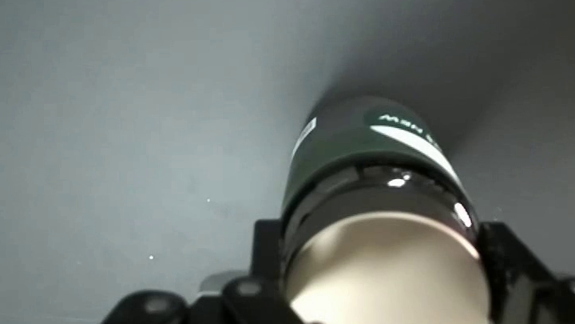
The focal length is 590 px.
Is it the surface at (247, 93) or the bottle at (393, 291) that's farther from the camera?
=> the surface at (247, 93)
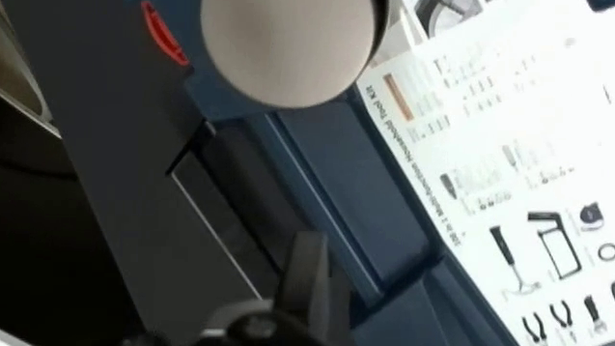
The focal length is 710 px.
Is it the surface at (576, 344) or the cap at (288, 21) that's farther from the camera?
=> the surface at (576, 344)
